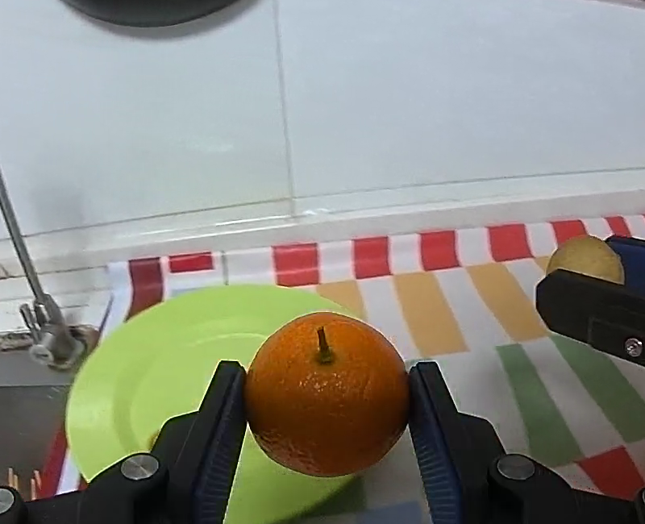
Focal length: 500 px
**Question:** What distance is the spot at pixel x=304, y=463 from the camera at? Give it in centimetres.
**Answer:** Around 9.9cm.

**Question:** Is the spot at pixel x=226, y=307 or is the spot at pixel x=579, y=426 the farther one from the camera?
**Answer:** The spot at pixel x=226, y=307 is further.

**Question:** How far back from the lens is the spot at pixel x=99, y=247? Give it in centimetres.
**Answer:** 43.4cm from the camera.

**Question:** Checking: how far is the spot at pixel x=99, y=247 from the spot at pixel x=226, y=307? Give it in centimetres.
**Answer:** Around 14.8cm.

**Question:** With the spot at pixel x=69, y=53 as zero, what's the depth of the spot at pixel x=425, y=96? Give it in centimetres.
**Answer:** 6.4cm farther.

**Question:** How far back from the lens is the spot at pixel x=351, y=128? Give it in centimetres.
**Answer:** It's 41.9cm away.

